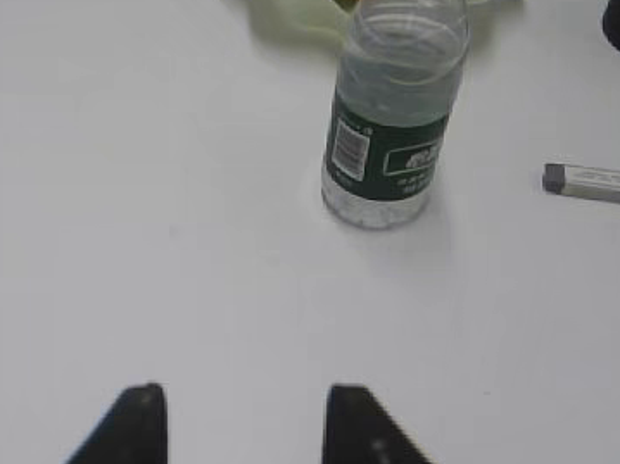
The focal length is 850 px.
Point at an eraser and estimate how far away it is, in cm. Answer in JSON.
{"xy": [563, 180], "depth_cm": 47.0}
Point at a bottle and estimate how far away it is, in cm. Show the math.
Pixel: (403, 56)
Endpoints: (346, 44), (459, 75)
Span in pixels = √((459 − 346)² + (75 − 44)²) = 117 px
Real span ≈ 5.4 cm
Depth = focal length × real span ÷ span in pixels = 850 × 5.4 ÷ 117 = 39.2 cm
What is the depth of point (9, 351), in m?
0.404
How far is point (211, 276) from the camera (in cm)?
43.5
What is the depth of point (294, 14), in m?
0.553
